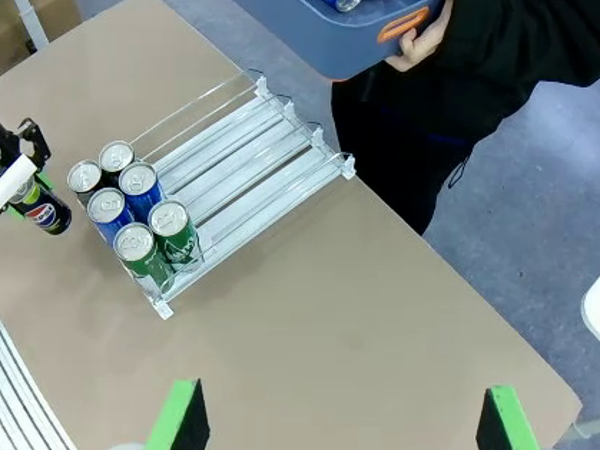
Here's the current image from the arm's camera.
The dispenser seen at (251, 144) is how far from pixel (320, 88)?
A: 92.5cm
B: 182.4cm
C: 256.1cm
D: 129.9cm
D

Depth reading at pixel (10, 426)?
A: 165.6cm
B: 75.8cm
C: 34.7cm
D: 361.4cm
B

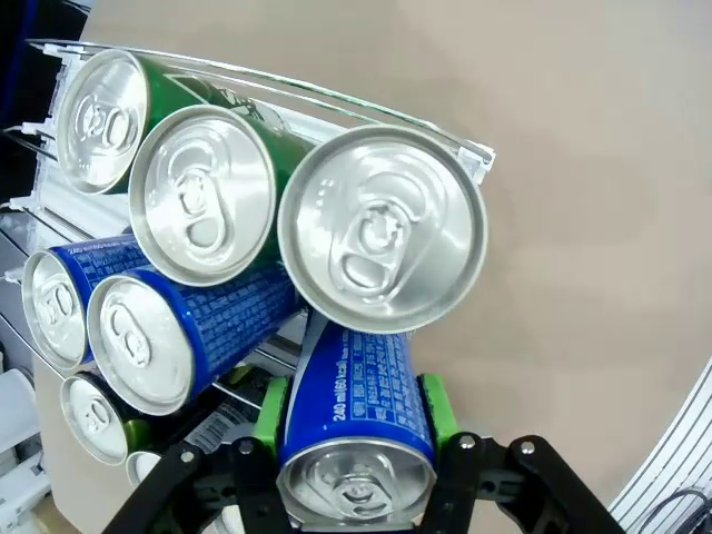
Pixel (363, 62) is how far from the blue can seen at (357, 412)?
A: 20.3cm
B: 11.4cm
A

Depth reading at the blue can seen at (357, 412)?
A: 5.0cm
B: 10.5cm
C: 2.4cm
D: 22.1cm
B

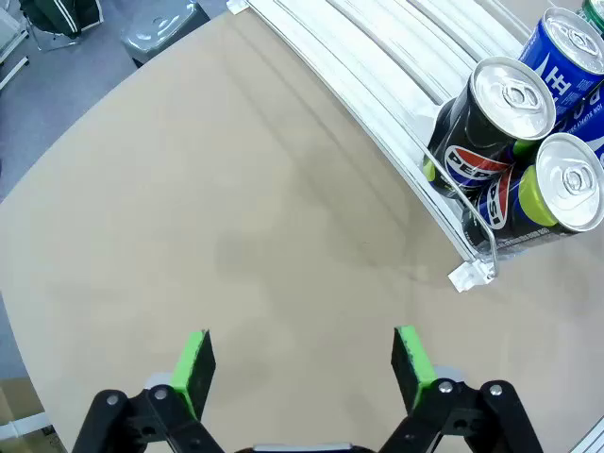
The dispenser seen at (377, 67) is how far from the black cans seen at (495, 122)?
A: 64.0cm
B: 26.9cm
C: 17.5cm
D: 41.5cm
C

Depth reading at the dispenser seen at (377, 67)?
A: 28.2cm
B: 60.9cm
A

